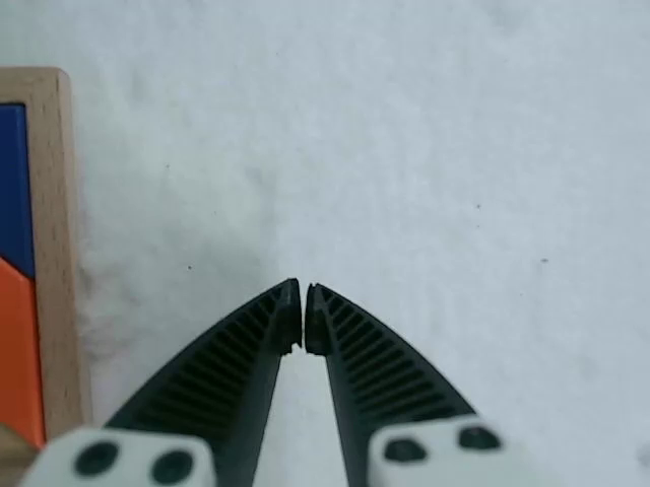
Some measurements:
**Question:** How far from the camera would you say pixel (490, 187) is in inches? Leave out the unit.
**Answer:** 5.8

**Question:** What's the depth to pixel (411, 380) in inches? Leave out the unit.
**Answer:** 3.7

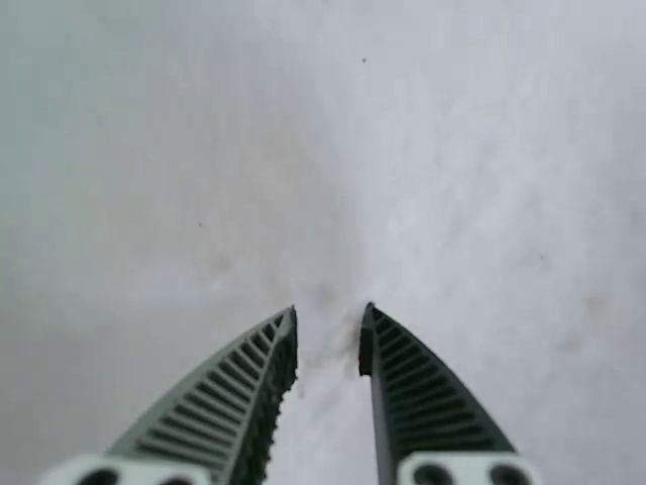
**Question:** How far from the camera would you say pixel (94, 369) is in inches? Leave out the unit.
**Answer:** 5.3

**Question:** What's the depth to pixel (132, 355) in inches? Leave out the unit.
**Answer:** 5.2

